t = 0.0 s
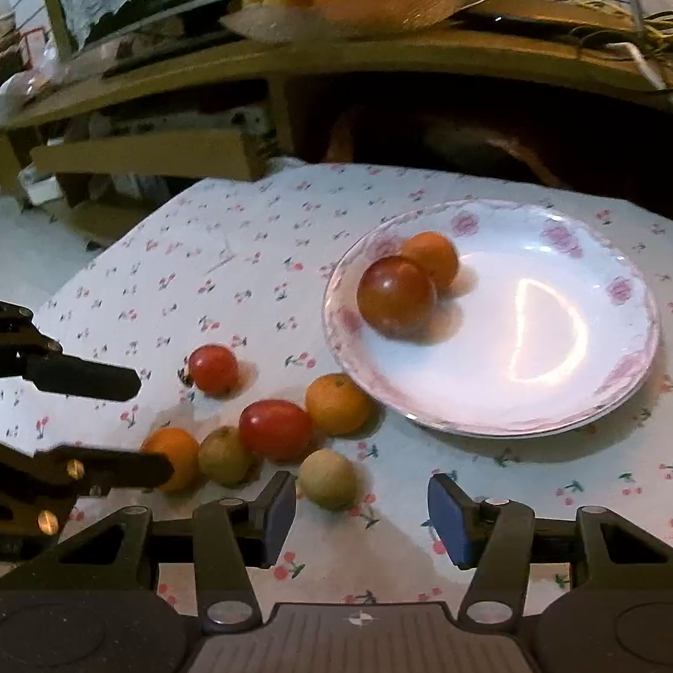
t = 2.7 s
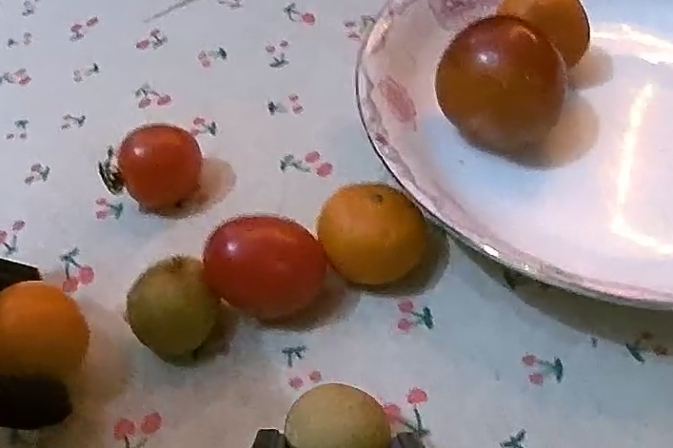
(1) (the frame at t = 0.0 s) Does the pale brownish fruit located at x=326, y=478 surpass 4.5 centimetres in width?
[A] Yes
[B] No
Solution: [B] No
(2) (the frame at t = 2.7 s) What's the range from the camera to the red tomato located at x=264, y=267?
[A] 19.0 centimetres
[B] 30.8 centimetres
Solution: [A] 19.0 centimetres
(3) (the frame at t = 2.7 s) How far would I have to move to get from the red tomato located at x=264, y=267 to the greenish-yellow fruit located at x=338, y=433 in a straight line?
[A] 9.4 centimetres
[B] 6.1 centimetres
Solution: [B] 6.1 centimetres
